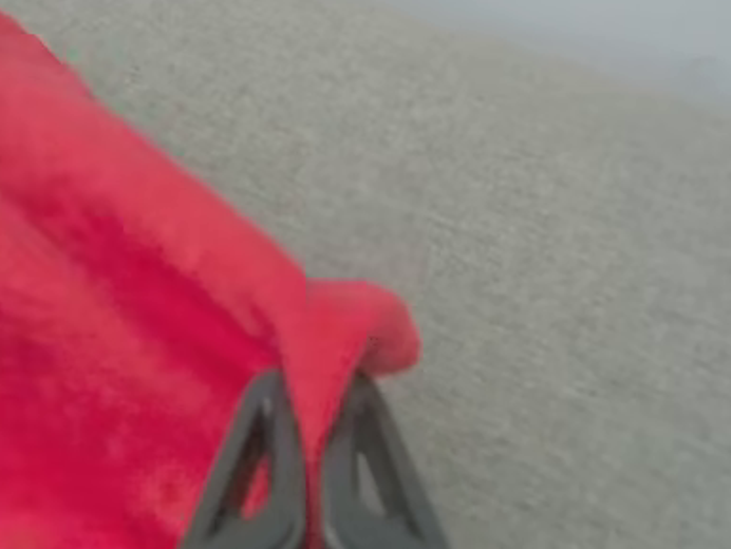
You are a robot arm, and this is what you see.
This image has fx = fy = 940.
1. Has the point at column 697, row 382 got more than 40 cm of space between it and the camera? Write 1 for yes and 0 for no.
0
